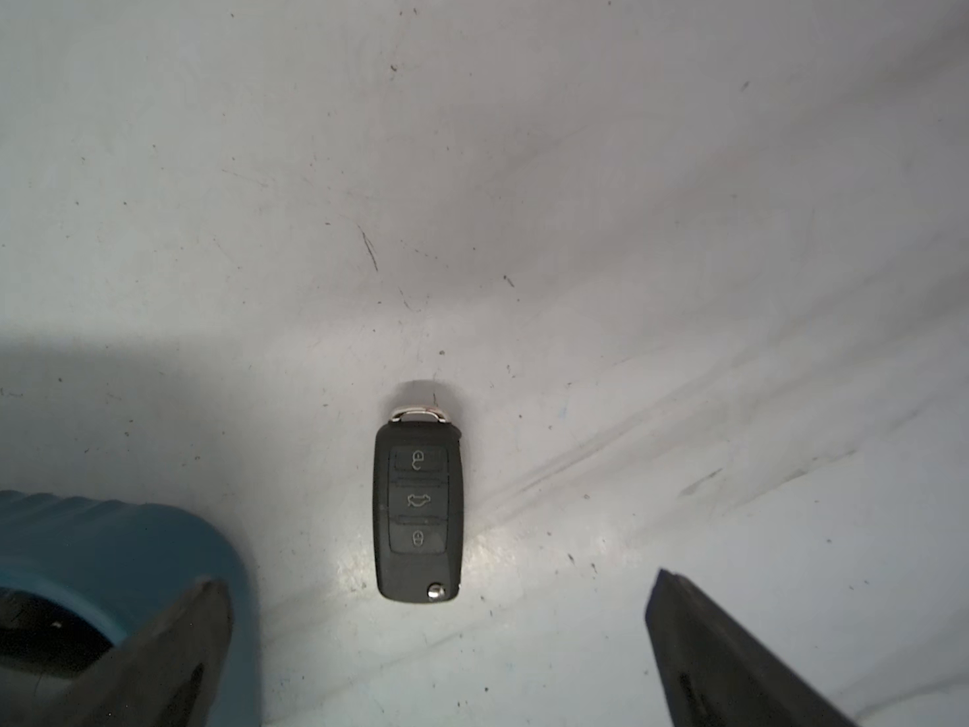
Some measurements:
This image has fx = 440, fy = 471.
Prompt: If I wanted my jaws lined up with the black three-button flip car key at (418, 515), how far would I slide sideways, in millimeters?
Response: Left: 8 mm.

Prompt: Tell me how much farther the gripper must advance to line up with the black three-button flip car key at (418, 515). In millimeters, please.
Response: 53 mm.

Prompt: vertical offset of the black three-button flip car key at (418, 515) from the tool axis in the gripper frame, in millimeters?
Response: Down: 30 mm.

